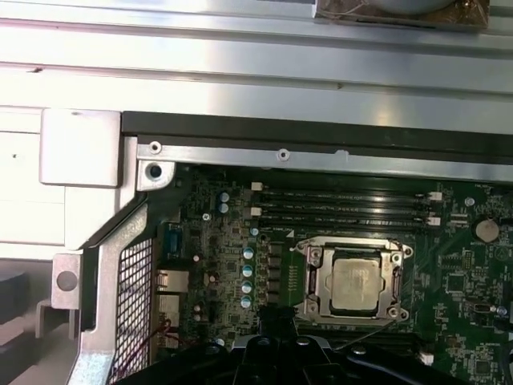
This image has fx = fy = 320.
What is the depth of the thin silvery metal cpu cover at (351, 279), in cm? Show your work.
Physical size ≈ 7.5 cm
Endpoints: (351, 237), (351, 324)
Size in the image = 324 − 237 = 87 px
Depth = focal length × physical size ÷ size in the image = 320 × 7.5 ÷ 87 = 27.6 cm
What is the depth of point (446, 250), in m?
0.276
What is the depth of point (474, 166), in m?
0.125
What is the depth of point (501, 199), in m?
0.276
